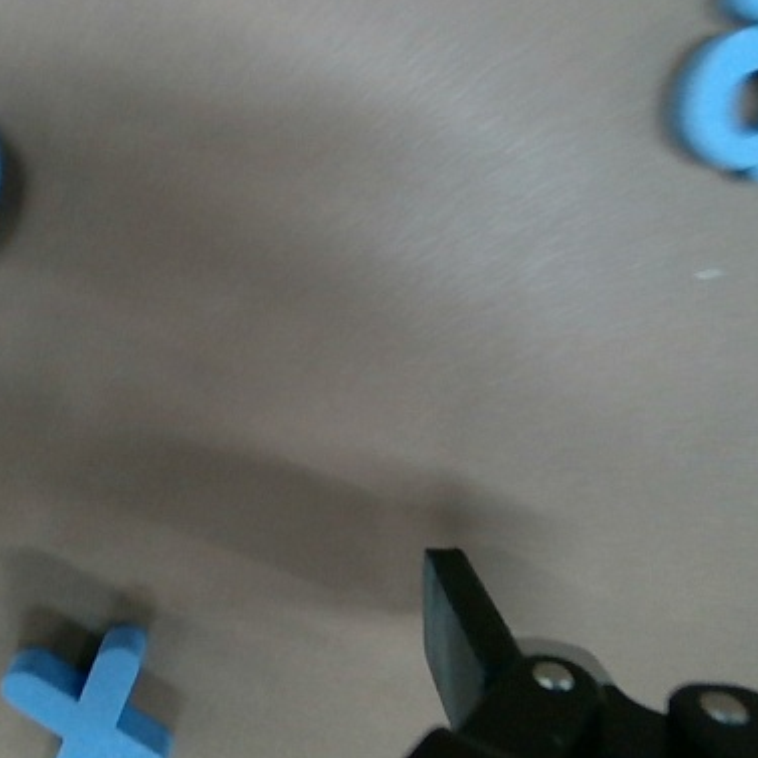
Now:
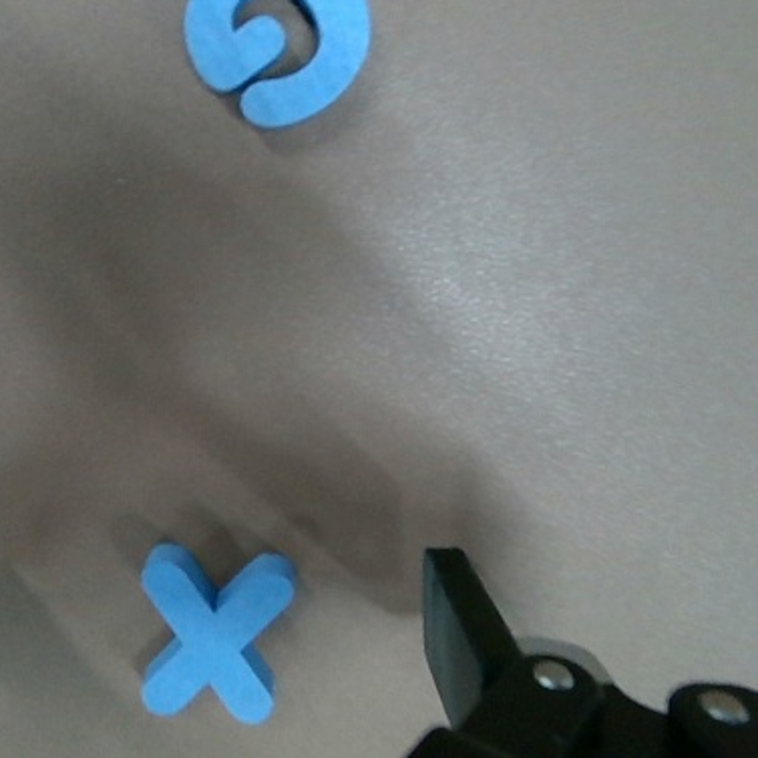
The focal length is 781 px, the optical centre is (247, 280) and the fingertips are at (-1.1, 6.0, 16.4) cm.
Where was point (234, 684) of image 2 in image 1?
[124, 755]
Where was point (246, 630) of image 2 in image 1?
[112, 707]
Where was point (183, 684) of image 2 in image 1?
out of view
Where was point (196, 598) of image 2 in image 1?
[56, 694]
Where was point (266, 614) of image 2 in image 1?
[124, 688]
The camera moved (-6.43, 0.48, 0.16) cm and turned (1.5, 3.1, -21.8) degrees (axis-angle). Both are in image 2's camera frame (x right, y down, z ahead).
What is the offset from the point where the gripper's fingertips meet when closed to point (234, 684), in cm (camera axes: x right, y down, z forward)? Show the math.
In image 1: (124, 755)
Lens distortion: small
Corrected for the turn = (124, 755) rotated by (-1.5, -3.1, 21.8) degrees = (-99, 700)
Shift in x = -99 - 234 = -333 px
Pixels from centre = -99 - 247 = -346 px
Depth = (focal length * move right - pixels from centre * move ahead) / shift = (781 * (-6.43) - (-346) * 0.16) / (-333) = (-5021.83 - (-55.36)) / (-333) = -4966.47 / (-333) = 14.9 cm
Right of the camera = (x - centre x) * depth / focal length = (234 - 247) * 14.9 / 781 = -0.2 cm
Down from the camera = (y - centre y) * depth / focal length = (684 - 280) * 14.9 / 781 = 7.7 cm
From the fingertips = (right, down, depth) - fingertips = (-0.2, 7.7, 14.9) - (-1.1, 6.0, 16.4) = (0.9, 1.7, -1.5) cm
Between the fingers? maybe
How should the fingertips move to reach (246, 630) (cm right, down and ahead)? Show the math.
In image 1: (112, 707)
Lens distortion: small
Corrected for the turn = (112, 707) rotated by (-1.5, -3.1, 21.8) degrees = (-91, 649)
Shift in x = -91 - 246 = -337 px
Pixels from centre = -91 - 247 = -338 px
Depth = (focal length * move right - pixels from centre * move ahead) / shift = (781 * (-6.43) - (-338) * 0.16) / (-337) = (-5021.83 - (-54.08)) / (-337) = -4967.75 / (-337) = 14.7 cm
Right of the camera = (x - centre x) * depth / focal length = (246 - 247) * 14.7 / 781 = 0.0 cm
Down from the camera = (y - centre y) * depth / focal length = (630 - 280) * 14.7 / 781 = 6.6 cm
From the fingertips = (right, down, depth) - fingertips = (0.0, 6.6, 14.7) - (-1.1, 6.0, 16.4) = (1.1, 0.6, -1.7) cm
Between the fingers? yes
